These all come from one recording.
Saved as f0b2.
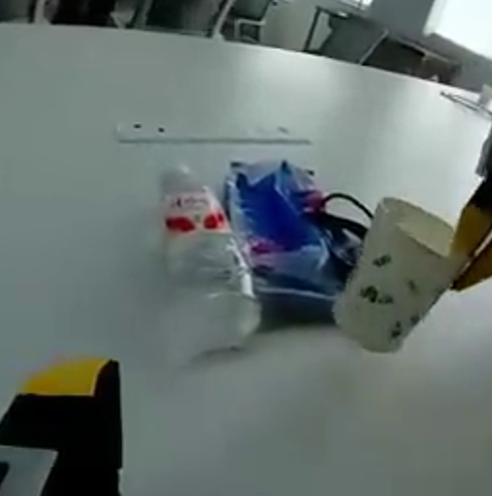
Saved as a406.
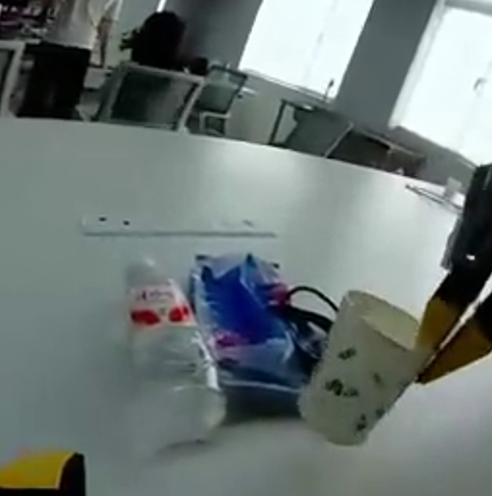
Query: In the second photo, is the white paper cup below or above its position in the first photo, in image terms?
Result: Below.
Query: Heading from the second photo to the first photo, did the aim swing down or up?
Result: Down.
